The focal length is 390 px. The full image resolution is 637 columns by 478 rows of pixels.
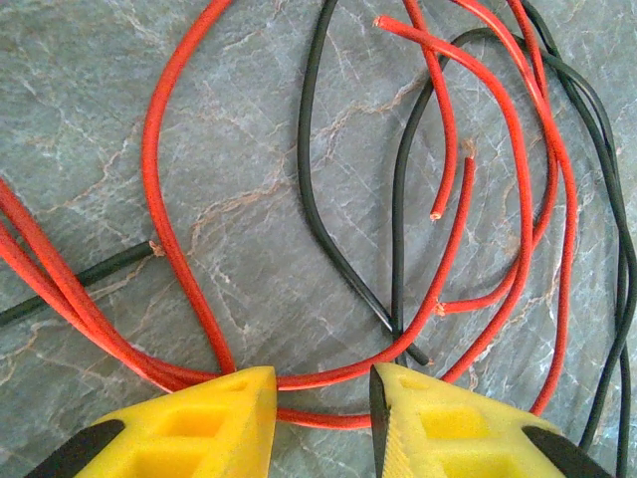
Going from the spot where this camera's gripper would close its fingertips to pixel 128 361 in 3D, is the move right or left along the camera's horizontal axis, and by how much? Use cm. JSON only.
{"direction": "left", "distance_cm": 4.0}

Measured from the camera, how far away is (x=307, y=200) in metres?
0.103

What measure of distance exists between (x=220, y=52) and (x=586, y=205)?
0.524 ft

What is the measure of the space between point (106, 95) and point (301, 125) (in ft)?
0.149

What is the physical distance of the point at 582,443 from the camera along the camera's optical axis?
0.490 feet

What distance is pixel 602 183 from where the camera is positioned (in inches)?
6.79

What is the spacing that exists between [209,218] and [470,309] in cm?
8.7

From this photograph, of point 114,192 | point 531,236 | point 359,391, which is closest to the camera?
point 114,192

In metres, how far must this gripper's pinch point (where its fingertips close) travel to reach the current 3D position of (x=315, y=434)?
0.020

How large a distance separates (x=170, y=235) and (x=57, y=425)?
0.044m

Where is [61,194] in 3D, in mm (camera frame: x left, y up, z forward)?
(52, 9, 80)

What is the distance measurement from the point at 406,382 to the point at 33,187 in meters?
0.085

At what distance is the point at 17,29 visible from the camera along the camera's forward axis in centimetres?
7.8

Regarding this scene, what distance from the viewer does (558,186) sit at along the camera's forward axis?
0.158 meters

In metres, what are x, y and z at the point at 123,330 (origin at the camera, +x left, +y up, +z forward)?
(0.041, -0.020, 0.084)

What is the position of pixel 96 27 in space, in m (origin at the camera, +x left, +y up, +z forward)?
(0.047, 0.046, 0.084)

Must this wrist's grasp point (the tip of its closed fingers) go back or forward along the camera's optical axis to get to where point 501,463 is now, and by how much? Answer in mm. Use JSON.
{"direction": "back", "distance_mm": 36}

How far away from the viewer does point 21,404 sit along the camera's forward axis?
0.248ft

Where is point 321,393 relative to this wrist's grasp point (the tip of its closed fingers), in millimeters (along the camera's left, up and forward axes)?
(-1, -7, 12)

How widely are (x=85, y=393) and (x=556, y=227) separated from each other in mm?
168

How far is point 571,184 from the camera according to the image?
0.149 m

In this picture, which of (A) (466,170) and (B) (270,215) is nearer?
(B) (270,215)

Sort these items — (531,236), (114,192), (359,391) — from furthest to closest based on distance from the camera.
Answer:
1. (531,236)
2. (359,391)
3. (114,192)

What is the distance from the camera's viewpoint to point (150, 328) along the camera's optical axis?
0.285 feet

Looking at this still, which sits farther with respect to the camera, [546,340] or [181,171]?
[546,340]

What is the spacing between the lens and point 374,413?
0.286 ft

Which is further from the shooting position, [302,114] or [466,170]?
[466,170]
